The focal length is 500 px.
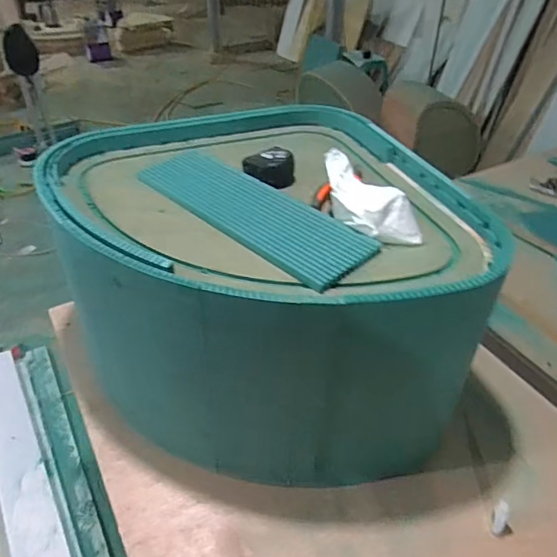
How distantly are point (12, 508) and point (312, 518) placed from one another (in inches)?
47.28

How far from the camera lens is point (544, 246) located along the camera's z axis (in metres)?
1.35

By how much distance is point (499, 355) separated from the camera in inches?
40.49

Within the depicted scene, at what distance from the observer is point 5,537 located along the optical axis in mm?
1469

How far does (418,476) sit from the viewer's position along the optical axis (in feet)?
2.69

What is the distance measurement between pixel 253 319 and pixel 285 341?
5.0 centimetres

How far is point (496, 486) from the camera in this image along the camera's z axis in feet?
2.63

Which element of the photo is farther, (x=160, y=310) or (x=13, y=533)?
(x=13, y=533)

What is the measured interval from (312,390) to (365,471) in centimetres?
21.8

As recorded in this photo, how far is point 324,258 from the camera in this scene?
0.63 m

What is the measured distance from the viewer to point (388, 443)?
756mm

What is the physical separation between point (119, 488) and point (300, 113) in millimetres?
740

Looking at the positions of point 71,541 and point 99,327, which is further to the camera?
point 71,541

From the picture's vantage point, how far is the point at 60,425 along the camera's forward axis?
1.80 meters

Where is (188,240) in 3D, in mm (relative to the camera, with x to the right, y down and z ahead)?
(-123, -52, 680)

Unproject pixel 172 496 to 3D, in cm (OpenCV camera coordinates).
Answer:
(-16.7, 34.4, 78.7)

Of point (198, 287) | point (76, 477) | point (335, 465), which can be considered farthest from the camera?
point (76, 477)

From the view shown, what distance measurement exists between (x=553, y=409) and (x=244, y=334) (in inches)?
26.01

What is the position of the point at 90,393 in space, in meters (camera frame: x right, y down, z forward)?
(-0.347, 0.211, 0.916)

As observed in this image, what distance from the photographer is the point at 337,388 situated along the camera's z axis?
638mm

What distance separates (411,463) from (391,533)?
11.2 cm

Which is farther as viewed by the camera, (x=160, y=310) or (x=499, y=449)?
(x=499, y=449)

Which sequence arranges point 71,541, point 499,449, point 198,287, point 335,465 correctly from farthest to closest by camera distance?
point 71,541, point 499,449, point 335,465, point 198,287
